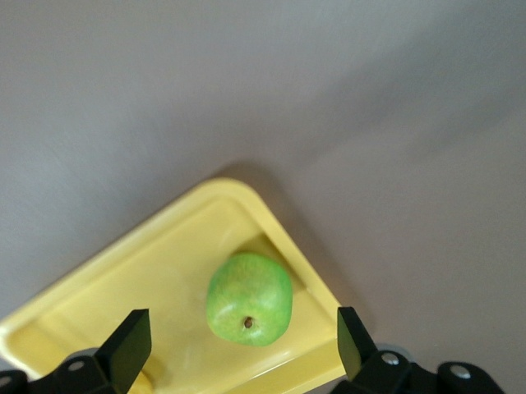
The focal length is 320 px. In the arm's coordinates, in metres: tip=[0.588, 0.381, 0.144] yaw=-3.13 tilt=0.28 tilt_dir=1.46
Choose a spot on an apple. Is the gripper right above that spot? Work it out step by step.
Apple: at (249, 299)
Where the gripper would land: (254, 219)
Error right in the picture ≈ -0.004 m
Error up in the picture ≈ -0.054 m
Picture right, in the arm's axes = (cos(yaw), sin(yaw)) = (cos(-3.13), sin(-3.13)) = (-1.000, -0.012)
Picture up, in the arm's axes = (-sin(yaw), cos(yaw)) = (0.012, -1.000)
Move = error right * picture right + error up * picture up = -0.004 * (-1.000, -0.012) + (-0.054) * (0.012, -1.000) = (0.003, 0.054) m
New position = tip + move = (0.588, 0.381) + (0.003, 0.054) = (0.591, 0.435) m
Distance to move = sqrt(0.003^2 + 0.054^2) = 0.054 m
Lined up (within 0.02 m)? 0.054 >= 0.02, so no
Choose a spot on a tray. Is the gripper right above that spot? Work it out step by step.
Tray: at (159, 267)
Where the gripper would land: (254, 219)
Error right in the picture ≈ -0.097 m
Error up in the picture ≈ -0.065 m
Picture right, in the arm's axes = (cos(yaw), sin(yaw)) = (cos(-3.13), sin(-3.13)) = (-1.000, -0.012)
Picture up, in the arm's axes = (-sin(yaw), cos(yaw)) = (0.012, -1.000)
Move = error right * picture right + error up * picture up = -0.097 * (-1.000, -0.012) + (-0.065) * (0.012, -1.000) = (0.096, 0.066) m
New position = tip + move = (0.588, 0.381) + (0.096, 0.066) = (0.684, 0.447) m
Distance to move = sqrt(0.096^2 + 0.066^2) = 0.116 m
Lined up (within 0.02 m)? 0.116 >= 0.02, so no
